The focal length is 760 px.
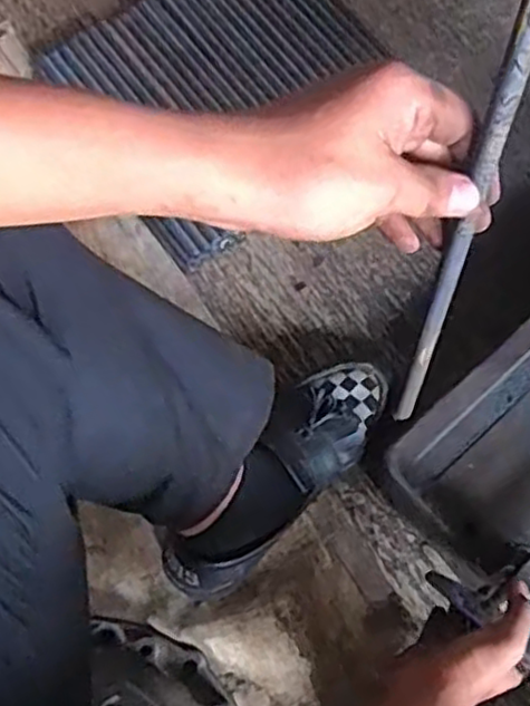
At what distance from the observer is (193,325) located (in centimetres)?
54.1

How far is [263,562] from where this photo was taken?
70.6 centimetres

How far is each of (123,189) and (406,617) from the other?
0.484 meters

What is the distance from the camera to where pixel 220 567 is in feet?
2.091

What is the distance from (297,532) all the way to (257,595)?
67 mm

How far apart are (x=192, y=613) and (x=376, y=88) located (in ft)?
1.760

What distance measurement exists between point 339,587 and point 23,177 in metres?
0.502

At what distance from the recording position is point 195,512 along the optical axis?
0.581 meters

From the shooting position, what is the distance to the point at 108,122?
0.281 metres

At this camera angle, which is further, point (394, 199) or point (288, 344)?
point (288, 344)

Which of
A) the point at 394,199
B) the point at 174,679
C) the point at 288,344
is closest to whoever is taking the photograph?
the point at 394,199

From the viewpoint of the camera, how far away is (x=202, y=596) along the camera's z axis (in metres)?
0.704

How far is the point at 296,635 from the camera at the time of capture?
2.189 feet

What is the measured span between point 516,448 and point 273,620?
26.7 cm

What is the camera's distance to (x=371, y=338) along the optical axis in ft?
2.566

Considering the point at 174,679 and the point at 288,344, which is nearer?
the point at 174,679

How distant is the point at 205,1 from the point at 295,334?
42.2 centimetres

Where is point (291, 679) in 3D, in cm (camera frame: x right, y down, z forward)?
(2.6, 29.2, 66.3)

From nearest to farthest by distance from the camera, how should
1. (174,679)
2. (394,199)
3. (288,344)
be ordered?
(394,199)
(174,679)
(288,344)

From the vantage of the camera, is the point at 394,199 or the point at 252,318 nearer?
the point at 394,199

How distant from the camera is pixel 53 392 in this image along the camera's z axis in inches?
14.75

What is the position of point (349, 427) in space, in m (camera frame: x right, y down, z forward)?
(0.078, 0.068, 0.672)

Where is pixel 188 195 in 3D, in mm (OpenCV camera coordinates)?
(-26, -57, 292)
